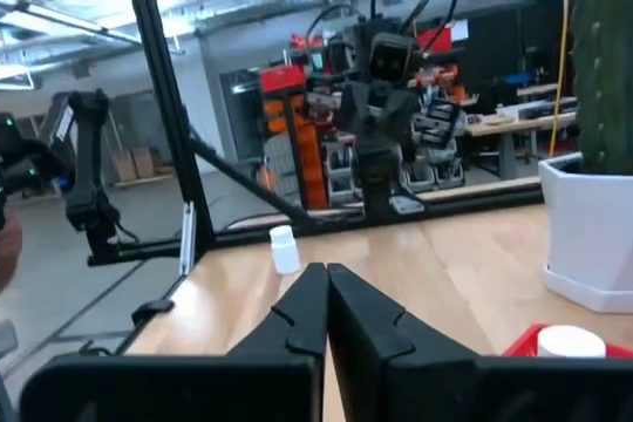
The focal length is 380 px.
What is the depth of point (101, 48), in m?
4.517
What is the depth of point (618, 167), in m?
0.351
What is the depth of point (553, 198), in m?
0.395
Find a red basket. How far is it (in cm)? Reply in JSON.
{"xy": [523, 347], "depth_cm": 27.9}
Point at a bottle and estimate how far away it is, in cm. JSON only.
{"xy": [286, 258], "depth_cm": 59.4}
